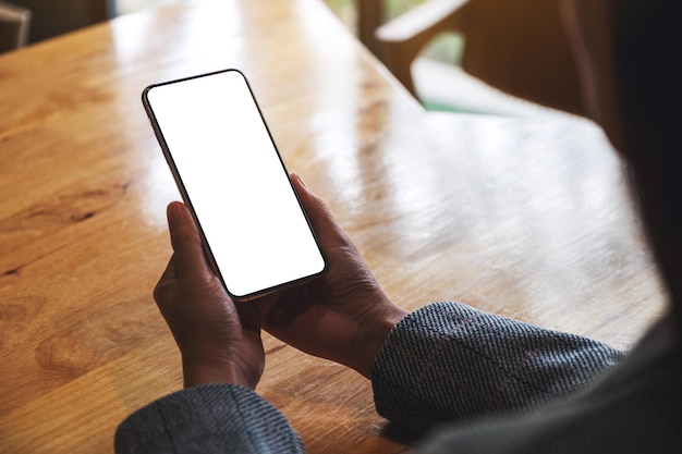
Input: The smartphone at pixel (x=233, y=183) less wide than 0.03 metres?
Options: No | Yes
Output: No
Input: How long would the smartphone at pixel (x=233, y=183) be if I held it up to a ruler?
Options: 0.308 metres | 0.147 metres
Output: 0.147 metres
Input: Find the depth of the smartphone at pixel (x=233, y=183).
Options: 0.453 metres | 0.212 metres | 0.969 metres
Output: 0.969 metres
